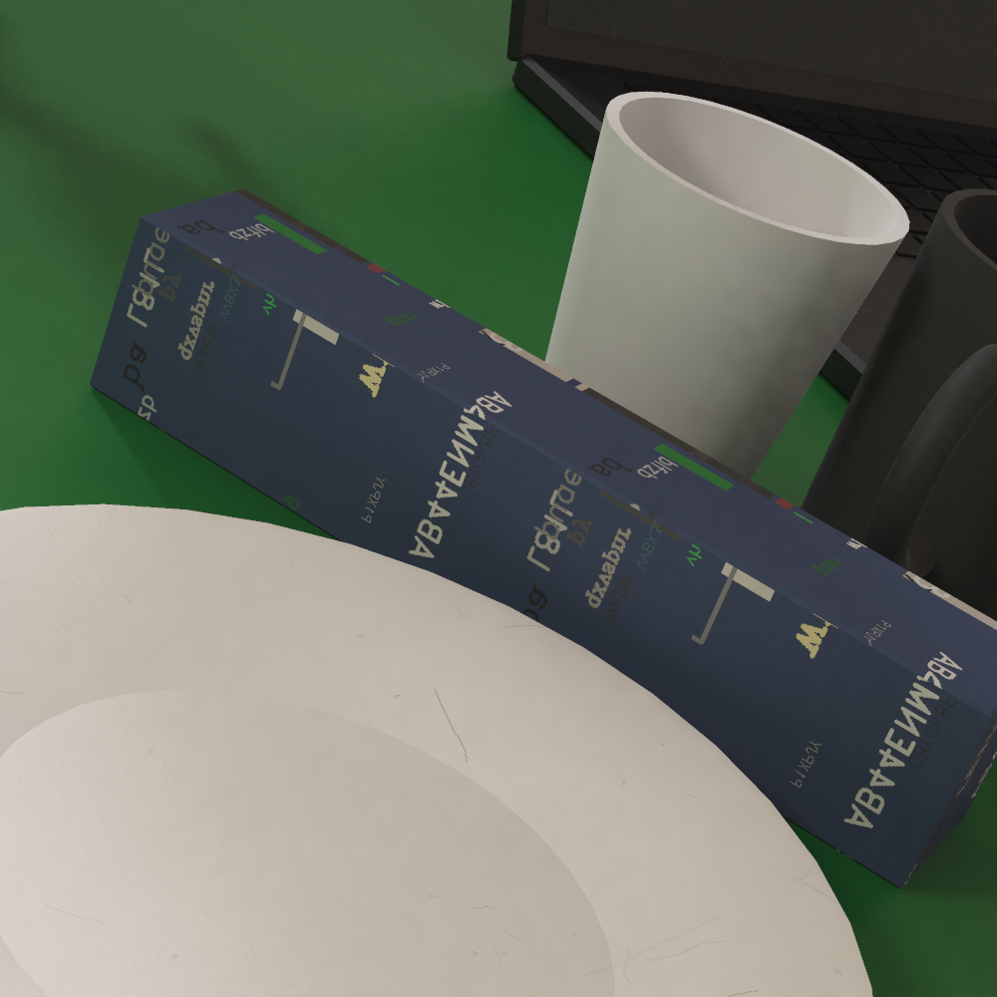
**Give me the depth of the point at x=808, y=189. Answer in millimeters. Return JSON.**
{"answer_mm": 585}

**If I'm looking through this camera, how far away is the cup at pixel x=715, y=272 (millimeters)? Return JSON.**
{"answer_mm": 531}

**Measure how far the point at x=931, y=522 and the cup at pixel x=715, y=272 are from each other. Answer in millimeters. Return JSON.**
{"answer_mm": 78}

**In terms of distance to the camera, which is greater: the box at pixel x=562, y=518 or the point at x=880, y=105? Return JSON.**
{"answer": "point at x=880, y=105"}

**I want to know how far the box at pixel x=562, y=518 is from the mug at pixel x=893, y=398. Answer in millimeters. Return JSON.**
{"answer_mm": 108}

